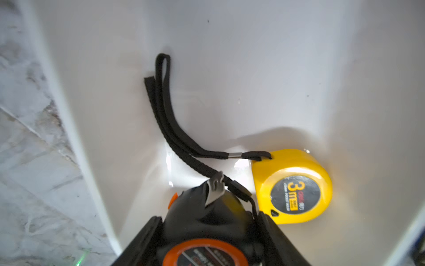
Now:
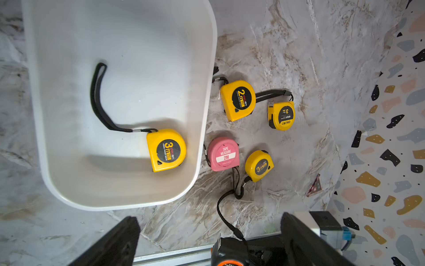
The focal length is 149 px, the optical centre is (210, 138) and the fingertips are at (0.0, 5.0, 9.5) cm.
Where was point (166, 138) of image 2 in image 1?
[291, 174]
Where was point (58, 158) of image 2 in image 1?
[126, 211]
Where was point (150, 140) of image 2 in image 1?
[259, 176]
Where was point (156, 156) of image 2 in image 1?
[269, 203]
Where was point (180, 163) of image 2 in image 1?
[318, 215]
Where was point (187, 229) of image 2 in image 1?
out of view
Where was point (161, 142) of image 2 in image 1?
[281, 180]
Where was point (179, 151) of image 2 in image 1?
[317, 198]
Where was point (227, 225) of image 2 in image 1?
out of view
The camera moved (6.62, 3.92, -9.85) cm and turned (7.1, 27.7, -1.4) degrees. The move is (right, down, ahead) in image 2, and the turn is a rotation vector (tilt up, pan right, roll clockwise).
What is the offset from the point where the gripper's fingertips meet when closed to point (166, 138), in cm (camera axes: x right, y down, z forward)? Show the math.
Same point in image 1: (291, 174)
Lens distortion: small
Corrected for the turn = (291, 174) rotated by (-7.1, -27.7, 1.4) degrees = (212, 190)
Parallax in y = 190 − 138 = 52 px
Pixels from centre = 190 − 138 = 52 px
Depth = (focal length × move down − pixels from centre × move ahead) ÷ parallax = (149 × 3.92 − 52 × (-9.85)) ÷ 52 = (584.08 − (-512.2)) ÷ 52 = 1096.28 ÷ 52 = 21.1 cm
Right of the camera = (x − centre x) × depth ÷ focal length = (166 − 210) × 21.1 ÷ 149 = -6.2 cm
Down from the camera = (y − centre y) × depth ÷ focal length = (138 − 138) × 21.1 ÷ 149 = 0.0 cm
From the fingertips = (right, down, depth) − fingertips = (-6.2, 0.0, 21.1) − (0.0, 5.0, 9.5) = (-6.2, -5.0, 11.6) cm
Would closing now pinch that exact spot? no
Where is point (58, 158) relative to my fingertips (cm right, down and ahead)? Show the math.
Same point in image 1: (126, 211)
Lens distortion: small
Corrected for the turn = (126, 211) rotated by (-7.1, -27.7, 1.4) degrees = (-47, 290)
Parallax in y = 290 − 158 = 132 px
Pixels from centre = 290 − 138 = 152 px
Depth = (focal length × move down − pixels from centre × move ahead) ÷ parallax = (149 × 3.92 − 152 × (-9.85)) ÷ 132 = (584.08 − (-1497.2)) ÷ 132 = 2081.28 ÷ 132 = 15.8 cm
Right of the camera = (x − centre x) × depth ÷ focal length = (58 − 210) × 15.8 ÷ 149 = -16.1 cm
Down from the camera = (y − centre y) × depth ÷ focal length = (158 − 138) × 15.8 ÷ 149 = 2.1 cm
From the fingertips = (right, down, depth) − fingertips = (-16.1, 2.1, 15.8) − (0.0, 5.0, 9.5) = (-16.1, -2.9, 6.3) cm
Would closing now pinch that exact spot? no
